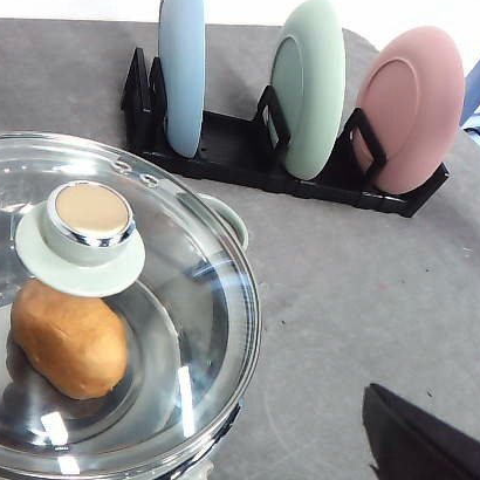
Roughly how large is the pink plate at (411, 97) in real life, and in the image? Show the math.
Actual size ≈ 17.1 cm
Edges: (397, 36), (430, 174)
Size in the image = √((430 − 397)² + (174 − 36)²) = 142 px
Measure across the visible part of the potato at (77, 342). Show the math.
Actual size ≈ 8.8 cm
Edges: (20, 291), (119, 380)
Size in the image = √((119 − 20)² + (380 − 291)²) = 133 px
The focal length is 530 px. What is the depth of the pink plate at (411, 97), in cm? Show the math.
Distance from the camera = focal length × actual size ÷ size in the image = 530 × 17.1 ÷ 142 = 63.8 cm
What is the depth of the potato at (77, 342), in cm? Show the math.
Distance from the camera = focal length × actual size ÷ size in the image = 530 × 8.8 ÷ 133 = 35.1 cm
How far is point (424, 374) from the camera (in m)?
0.566
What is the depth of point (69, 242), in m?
0.267
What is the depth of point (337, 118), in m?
0.571
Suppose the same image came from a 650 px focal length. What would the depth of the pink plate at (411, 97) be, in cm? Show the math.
Distance from the camera = focal length × actual size ÷ size in the image = 650 × 17.1 ÷ 142 = 78.3 cm
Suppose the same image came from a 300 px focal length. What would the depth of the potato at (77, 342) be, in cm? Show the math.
Distance from the camera = focal length × actual size ÷ size in the image = 300 × 8.8 ÷ 133 = 19.8 cm
